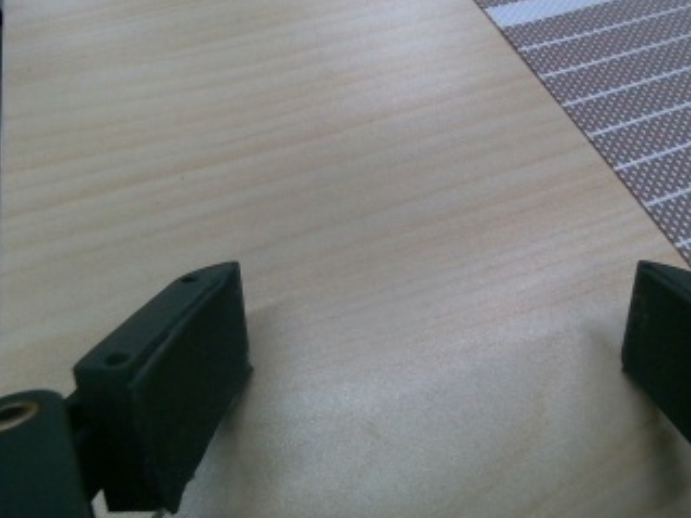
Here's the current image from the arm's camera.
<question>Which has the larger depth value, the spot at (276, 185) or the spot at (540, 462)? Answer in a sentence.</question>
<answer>That would be the spot at (276, 185).</answer>
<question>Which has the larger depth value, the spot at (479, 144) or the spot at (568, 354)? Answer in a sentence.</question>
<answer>That would be the spot at (479, 144).</answer>
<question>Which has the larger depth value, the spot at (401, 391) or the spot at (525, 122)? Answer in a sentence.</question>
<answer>That would be the spot at (525, 122).</answer>
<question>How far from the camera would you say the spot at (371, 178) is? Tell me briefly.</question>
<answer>Close to 12.5 centimeters.</answer>
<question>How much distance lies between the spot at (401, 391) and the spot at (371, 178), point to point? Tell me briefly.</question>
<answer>Best guess: 5.6 centimeters.</answer>
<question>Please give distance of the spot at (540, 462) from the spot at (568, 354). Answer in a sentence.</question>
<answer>They're about 2.4 centimeters apart.</answer>
